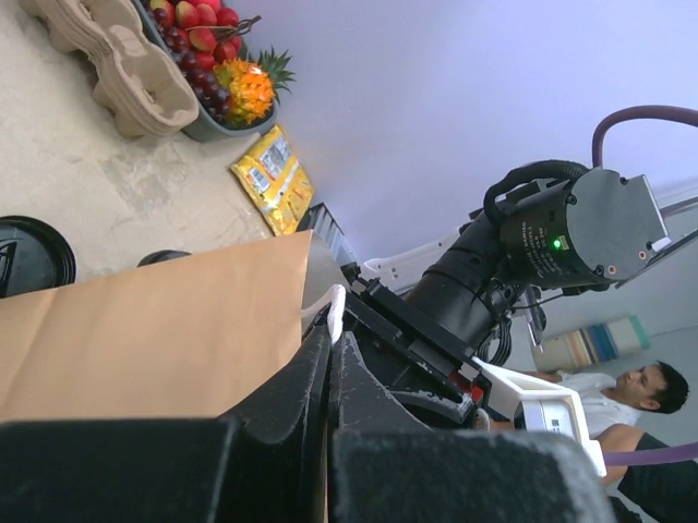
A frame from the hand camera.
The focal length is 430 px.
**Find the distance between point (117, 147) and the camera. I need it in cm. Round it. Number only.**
52

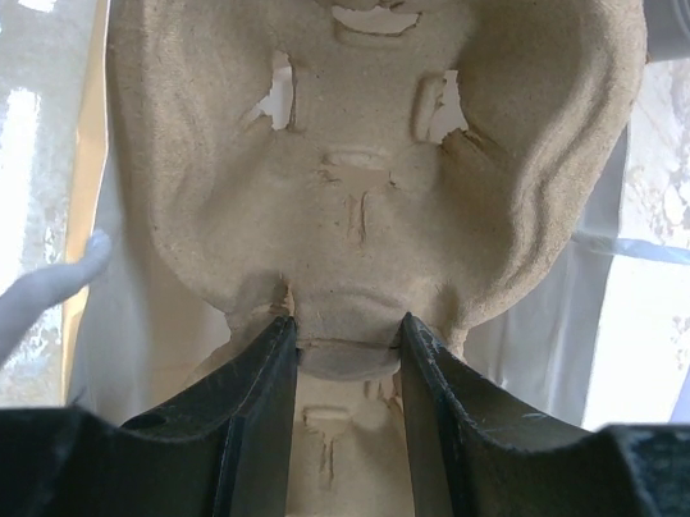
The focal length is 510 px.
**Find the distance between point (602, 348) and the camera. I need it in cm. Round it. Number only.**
52

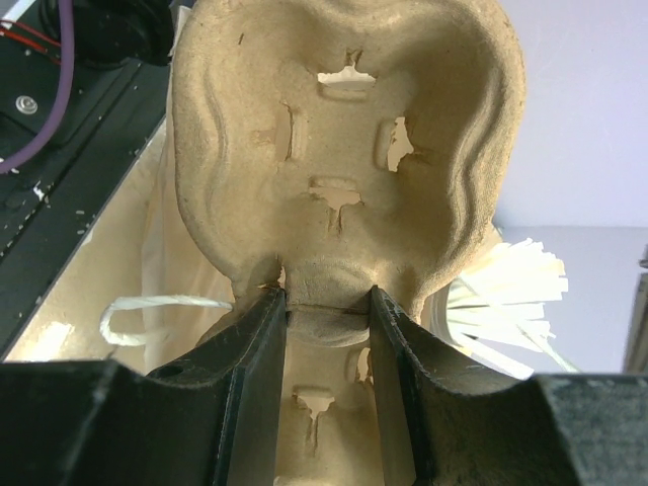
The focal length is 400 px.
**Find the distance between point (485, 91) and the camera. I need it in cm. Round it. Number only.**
11

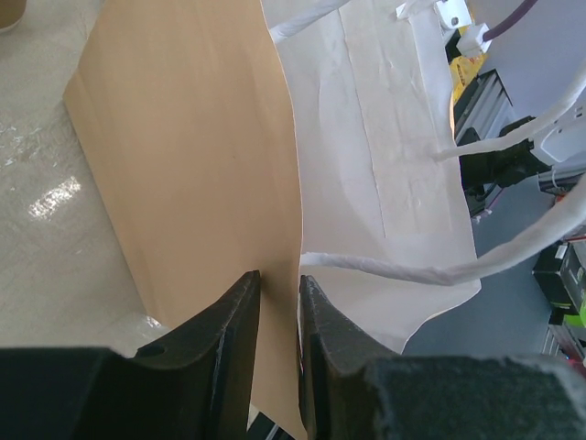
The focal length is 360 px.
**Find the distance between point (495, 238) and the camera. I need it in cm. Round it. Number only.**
72

